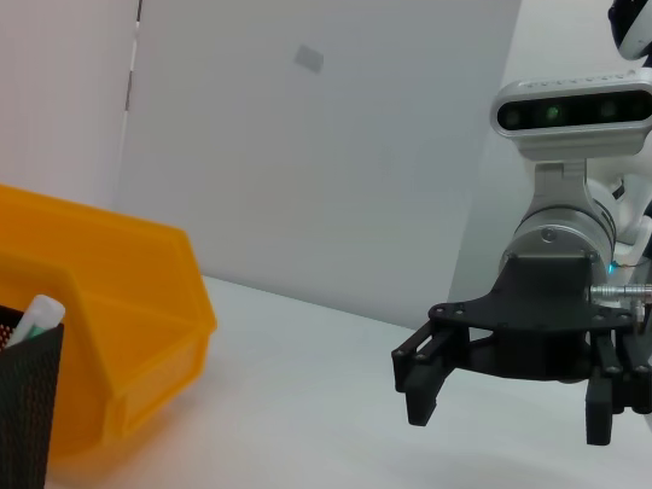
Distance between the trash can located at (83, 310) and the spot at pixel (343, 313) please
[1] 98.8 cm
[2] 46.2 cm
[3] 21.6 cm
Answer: 2
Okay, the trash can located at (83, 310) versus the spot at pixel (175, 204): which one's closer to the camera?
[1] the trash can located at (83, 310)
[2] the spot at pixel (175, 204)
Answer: 1
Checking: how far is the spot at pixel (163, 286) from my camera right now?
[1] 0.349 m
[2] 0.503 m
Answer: 2
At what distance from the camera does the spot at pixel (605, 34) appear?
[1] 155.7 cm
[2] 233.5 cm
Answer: 2
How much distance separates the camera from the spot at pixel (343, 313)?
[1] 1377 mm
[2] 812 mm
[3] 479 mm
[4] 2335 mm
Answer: 2
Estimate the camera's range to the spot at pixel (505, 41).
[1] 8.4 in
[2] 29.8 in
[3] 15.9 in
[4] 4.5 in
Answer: 2
